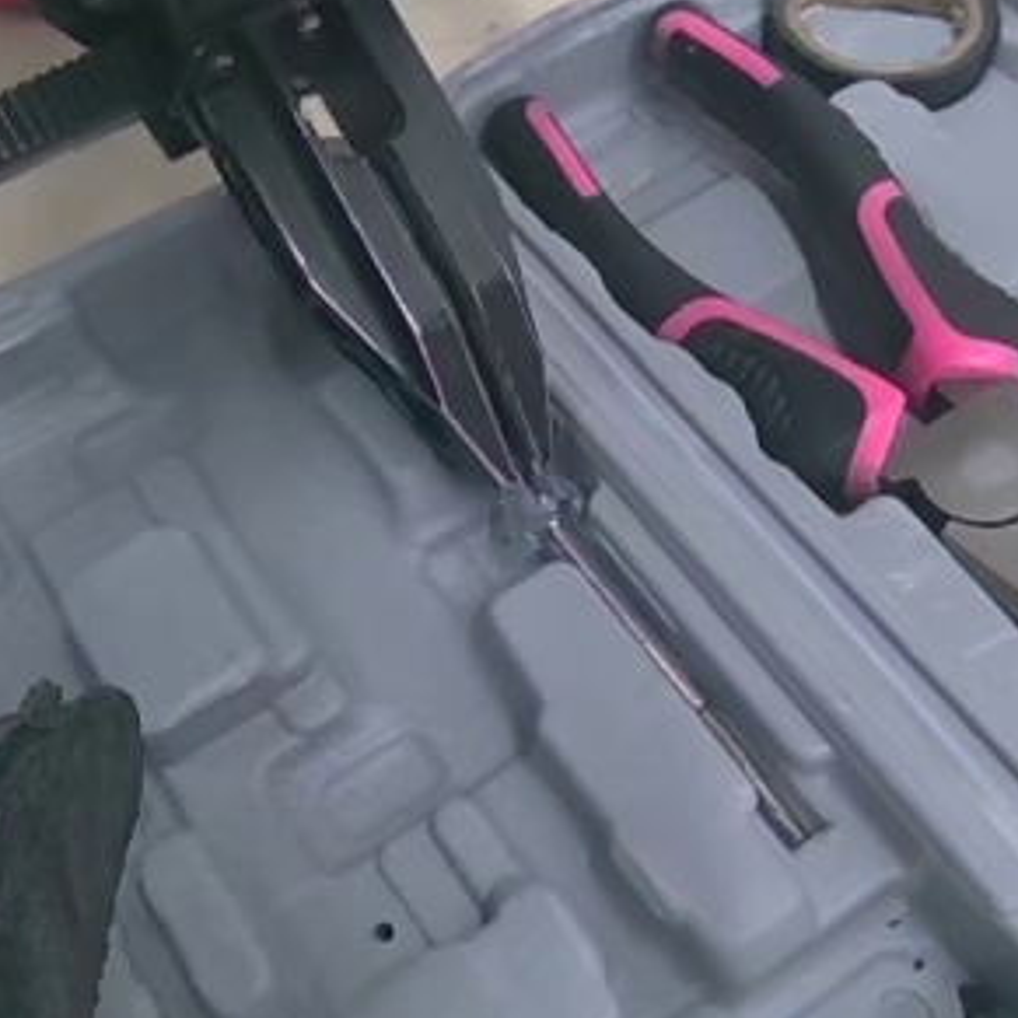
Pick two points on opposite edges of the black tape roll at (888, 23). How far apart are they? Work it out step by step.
Real span ≈ 4.2 cm
Endpoints: (771, 7), (996, 38)
Apparent span = √((996 - 771)² + (38 - 7)²) = 227 px
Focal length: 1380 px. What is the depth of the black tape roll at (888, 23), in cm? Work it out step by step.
Depth = focal length × real span / apparent span = 1380 × 4.2 / 227 = 25.5 cm
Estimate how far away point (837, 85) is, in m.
0.256
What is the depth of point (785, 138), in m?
0.241
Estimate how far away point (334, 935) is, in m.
0.183
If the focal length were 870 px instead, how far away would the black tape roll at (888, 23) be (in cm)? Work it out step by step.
Depth = focal length × real span / apparent span = 870 × 4.2 / 227 = 16.1 cm
